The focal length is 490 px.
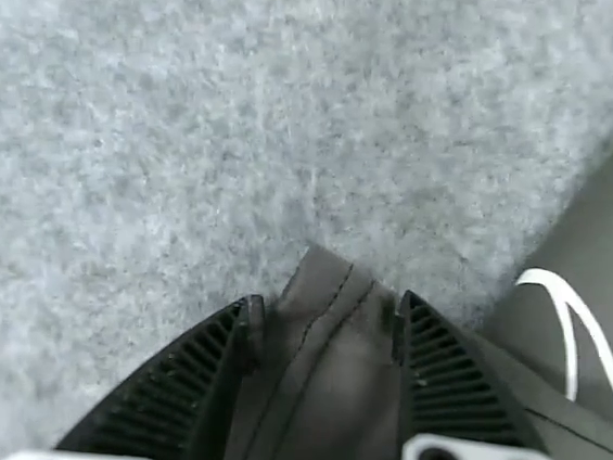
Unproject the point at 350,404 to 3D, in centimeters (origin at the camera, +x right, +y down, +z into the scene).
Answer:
(1.2, 4.6, 13.1)

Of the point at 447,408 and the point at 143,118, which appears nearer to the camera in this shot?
the point at 447,408

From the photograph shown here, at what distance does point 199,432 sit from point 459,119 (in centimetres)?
11.1

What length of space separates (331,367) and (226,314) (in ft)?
0.110

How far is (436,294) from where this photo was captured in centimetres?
14.8

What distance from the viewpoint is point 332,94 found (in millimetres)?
135

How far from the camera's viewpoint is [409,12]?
137 mm

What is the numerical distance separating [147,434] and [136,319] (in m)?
0.051

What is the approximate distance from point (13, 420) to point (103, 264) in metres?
0.046

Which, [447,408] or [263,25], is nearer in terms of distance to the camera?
[447,408]

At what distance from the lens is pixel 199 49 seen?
12.7 cm

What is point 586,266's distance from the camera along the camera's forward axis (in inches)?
5.75

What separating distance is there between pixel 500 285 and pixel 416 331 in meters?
0.052

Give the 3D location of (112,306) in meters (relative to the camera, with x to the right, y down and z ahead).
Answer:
(-0.051, 0.020, 0.127)

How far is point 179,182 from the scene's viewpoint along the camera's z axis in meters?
0.128

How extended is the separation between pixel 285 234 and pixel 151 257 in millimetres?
37

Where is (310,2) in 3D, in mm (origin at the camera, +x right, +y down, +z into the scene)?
(1, -61, 132)

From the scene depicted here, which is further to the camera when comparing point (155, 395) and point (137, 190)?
point (137, 190)

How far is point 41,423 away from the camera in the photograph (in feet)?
0.410

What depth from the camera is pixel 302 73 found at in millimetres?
133

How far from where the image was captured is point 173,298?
0.430 feet
